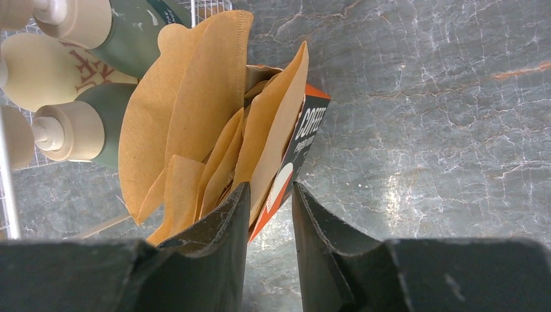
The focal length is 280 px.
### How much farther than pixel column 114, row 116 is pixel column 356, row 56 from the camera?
2.7 inches

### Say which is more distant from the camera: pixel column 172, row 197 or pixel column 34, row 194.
pixel column 34, row 194

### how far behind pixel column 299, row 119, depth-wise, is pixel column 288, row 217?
6.1 inches

